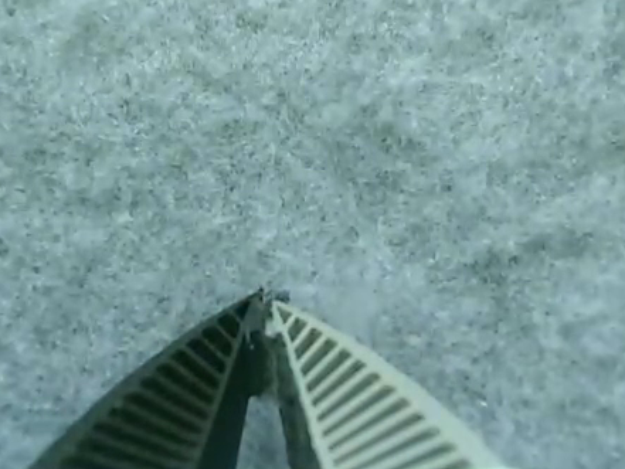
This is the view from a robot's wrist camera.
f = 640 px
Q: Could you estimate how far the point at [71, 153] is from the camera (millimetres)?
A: 140 mm
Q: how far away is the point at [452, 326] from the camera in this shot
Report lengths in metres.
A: 0.140 m
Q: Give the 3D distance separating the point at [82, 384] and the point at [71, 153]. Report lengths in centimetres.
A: 5.0 cm
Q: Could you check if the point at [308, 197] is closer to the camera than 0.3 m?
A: yes
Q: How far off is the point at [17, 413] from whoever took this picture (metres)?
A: 0.136 m
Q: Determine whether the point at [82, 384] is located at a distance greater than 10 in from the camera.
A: no
